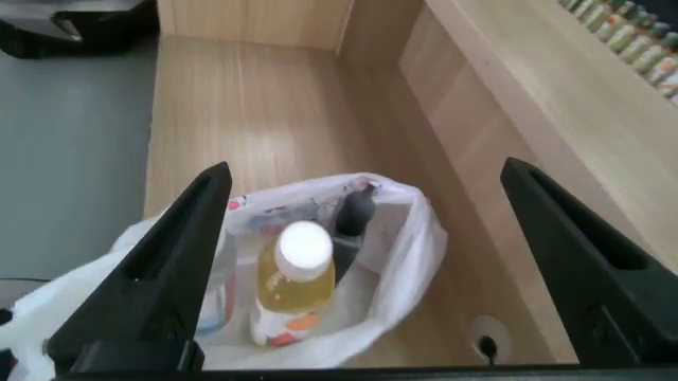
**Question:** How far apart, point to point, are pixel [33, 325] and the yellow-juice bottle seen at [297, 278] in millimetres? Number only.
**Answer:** 182

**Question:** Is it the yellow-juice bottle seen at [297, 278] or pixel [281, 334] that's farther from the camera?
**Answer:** pixel [281, 334]

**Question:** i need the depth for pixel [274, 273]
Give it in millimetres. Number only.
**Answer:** 262

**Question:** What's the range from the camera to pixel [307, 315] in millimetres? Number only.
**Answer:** 282

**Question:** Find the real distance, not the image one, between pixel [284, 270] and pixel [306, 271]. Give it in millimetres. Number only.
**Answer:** 18

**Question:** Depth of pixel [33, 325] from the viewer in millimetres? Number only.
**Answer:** 236

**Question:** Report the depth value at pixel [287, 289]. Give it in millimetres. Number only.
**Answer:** 260

